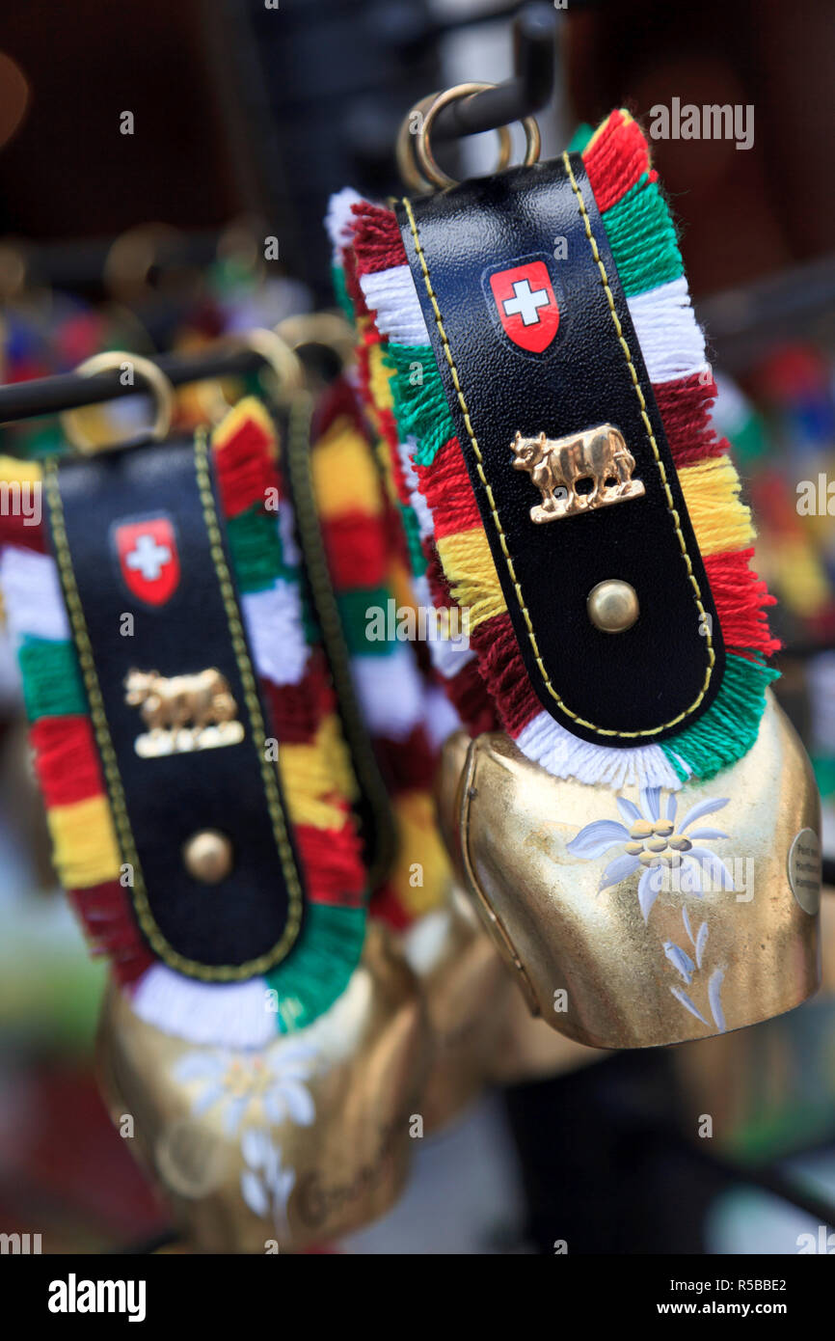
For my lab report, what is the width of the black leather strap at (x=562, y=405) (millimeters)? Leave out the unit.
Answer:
33
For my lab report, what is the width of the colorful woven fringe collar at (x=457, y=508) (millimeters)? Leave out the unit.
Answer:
54
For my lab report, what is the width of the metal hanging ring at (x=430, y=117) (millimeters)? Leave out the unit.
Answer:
22
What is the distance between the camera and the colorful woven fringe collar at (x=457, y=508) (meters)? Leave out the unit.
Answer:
0.295
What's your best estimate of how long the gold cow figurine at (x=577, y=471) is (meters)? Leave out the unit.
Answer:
0.020
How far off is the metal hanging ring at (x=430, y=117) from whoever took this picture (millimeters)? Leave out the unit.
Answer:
310
